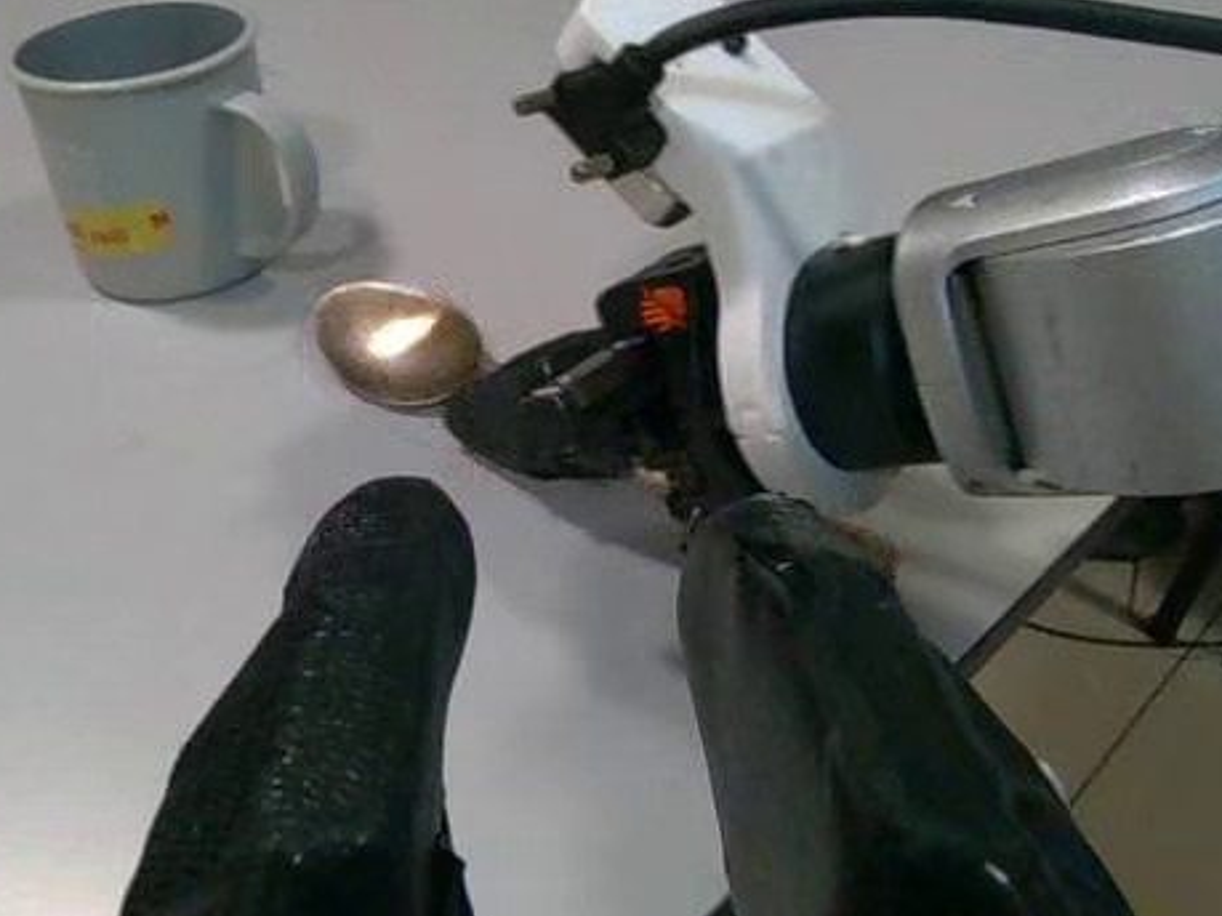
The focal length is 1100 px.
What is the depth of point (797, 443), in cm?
21.1
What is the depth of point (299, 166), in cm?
34.3
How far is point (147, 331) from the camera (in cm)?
36.9
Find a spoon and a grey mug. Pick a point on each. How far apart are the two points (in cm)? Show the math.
Spoon: pixel (398, 344), depth: about 34.0 cm
Grey mug: pixel (158, 147), depth: about 34.5 cm
Offset in the image plane: about 9.9 cm
Depth offset = 34.5 - 34.0 = 0.5 cm
Total distance = sqrt(offset in the image plane^2 + depth offset^2) = sqrt(9.9^2 + 0.5^2) = 9.9 cm
